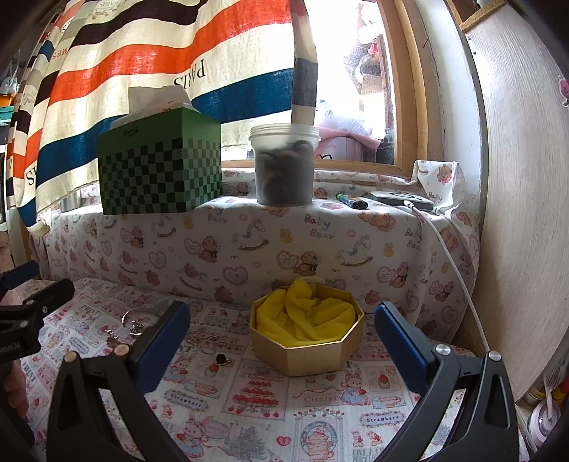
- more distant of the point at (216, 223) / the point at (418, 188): the point at (418, 188)
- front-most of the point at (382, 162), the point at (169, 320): the point at (169, 320)
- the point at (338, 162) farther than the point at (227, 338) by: 15.1 centimeters
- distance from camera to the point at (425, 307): 27.1 centimeters
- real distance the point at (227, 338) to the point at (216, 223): 14.2 centimeters
